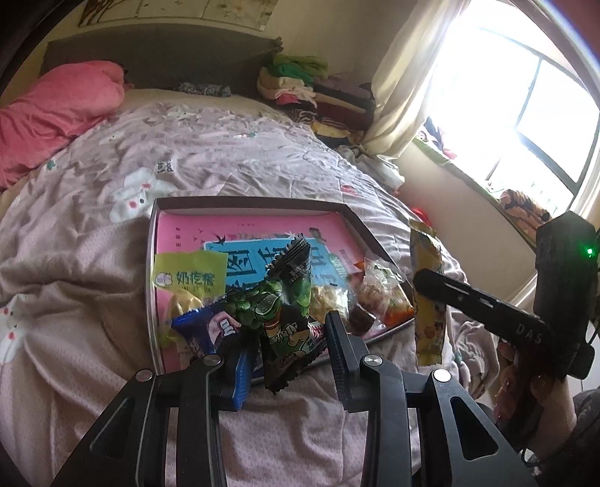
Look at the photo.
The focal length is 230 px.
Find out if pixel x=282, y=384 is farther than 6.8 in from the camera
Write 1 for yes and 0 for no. 0
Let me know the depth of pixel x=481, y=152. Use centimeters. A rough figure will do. 148
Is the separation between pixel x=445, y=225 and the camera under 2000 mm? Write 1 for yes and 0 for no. 1
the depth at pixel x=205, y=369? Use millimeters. 72
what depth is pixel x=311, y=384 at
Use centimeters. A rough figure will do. 18
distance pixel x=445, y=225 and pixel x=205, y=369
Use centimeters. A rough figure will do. 182
